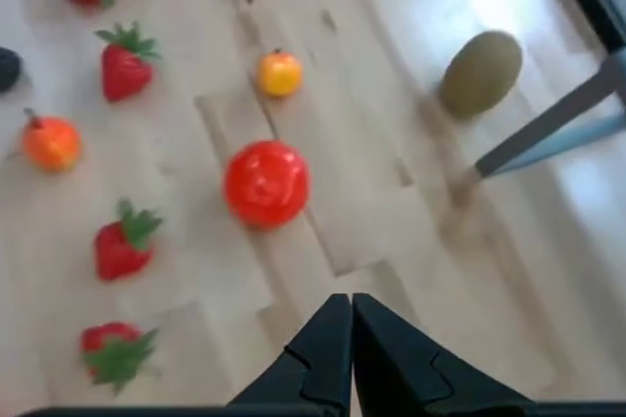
Teleop here, how wide is the red ball so I can set the jaws? In m, please. Reply in plain English. Answer: Somewhere near 0.050 m.
depth check: the brown kiwi vs the red ball, which is farther
Reply in plain English. Answer: That's the brown kiwi.
Measured side to side, is the brown kiwi larger than 0.02 m? Answer: yes
